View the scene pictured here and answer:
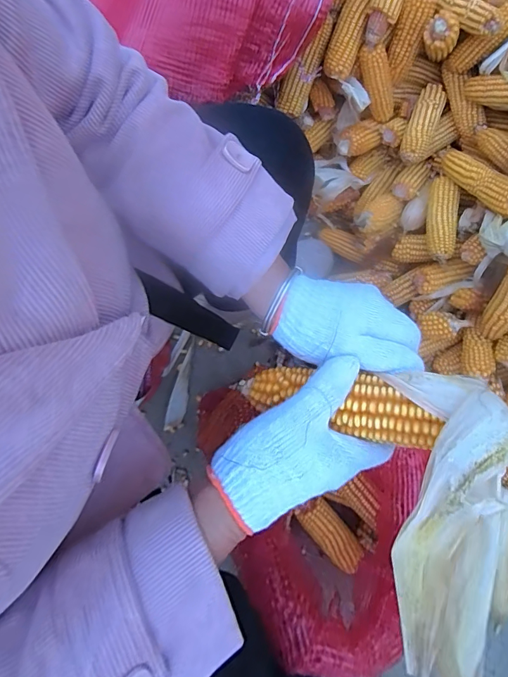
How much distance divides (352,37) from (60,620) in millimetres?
665

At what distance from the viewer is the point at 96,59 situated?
244mm

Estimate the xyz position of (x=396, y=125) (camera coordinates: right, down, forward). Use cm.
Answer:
(23.4, -35.2, 57.9)

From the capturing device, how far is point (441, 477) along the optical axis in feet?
0.80

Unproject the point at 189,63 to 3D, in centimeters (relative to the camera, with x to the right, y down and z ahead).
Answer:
(-7.8, -34.6, 46.6)

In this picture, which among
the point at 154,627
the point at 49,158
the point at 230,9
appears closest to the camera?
the point at 49,158

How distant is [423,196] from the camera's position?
0.62 meters

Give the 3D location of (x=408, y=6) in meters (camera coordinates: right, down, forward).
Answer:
(0.212, -0.460, 0.451)

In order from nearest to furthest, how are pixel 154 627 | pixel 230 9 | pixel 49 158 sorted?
pixel 49 158
pixel 154 627
pixel 230 9

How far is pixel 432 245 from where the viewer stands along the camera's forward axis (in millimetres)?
581

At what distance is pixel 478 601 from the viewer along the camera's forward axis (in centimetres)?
27.9

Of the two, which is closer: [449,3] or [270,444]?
[270,444]

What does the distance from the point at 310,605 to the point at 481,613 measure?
0.27 metres

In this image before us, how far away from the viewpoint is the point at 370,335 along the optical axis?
30.0 cm

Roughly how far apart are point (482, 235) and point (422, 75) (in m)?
0.31

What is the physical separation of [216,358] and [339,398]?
50.4 cm

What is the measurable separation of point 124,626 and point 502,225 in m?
0.54

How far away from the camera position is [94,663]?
0.915ft

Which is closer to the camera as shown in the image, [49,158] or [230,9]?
[49,158]

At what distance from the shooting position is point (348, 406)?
0.988ft

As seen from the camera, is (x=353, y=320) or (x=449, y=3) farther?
(x=449, y=3)

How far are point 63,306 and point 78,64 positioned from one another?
0.15m

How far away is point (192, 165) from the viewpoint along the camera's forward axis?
0.29 meters
